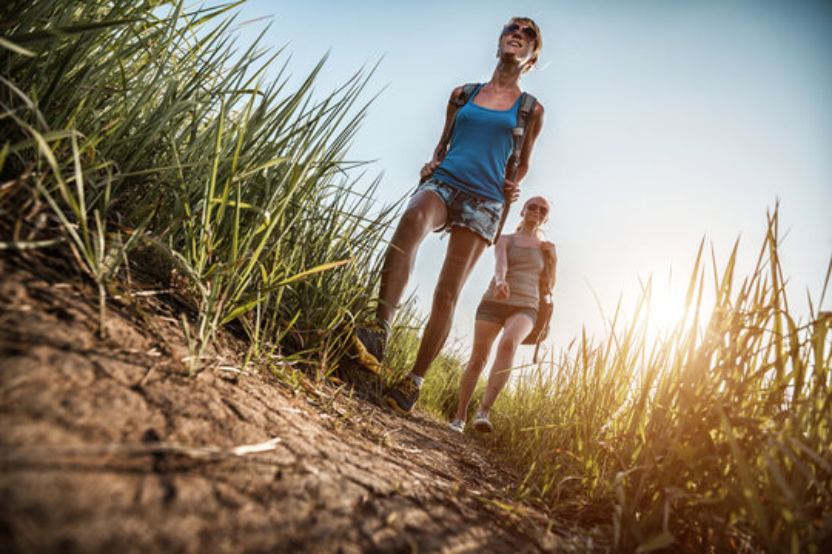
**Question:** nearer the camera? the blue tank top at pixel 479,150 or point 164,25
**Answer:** I'd say point 164,25.

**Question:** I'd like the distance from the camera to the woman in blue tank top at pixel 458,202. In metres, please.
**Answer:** The depth is 2.00 m.

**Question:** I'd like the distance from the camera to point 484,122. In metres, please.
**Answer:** It's 2.13 m away.

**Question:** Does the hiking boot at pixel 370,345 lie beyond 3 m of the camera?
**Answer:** no

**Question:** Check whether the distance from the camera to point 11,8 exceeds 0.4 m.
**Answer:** yes

